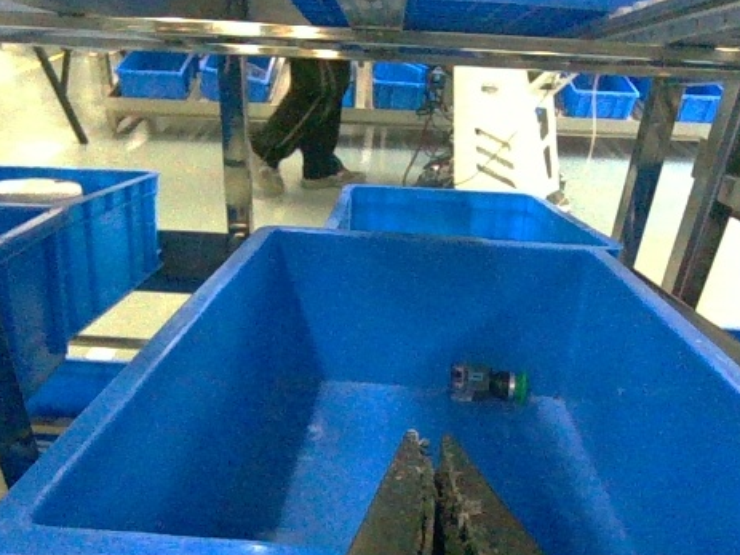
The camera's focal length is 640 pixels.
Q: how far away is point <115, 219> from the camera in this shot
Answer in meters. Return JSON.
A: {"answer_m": 0.909}
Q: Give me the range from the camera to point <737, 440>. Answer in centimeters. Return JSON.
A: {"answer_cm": 35.2}
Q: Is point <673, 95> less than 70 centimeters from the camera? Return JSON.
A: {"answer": false}
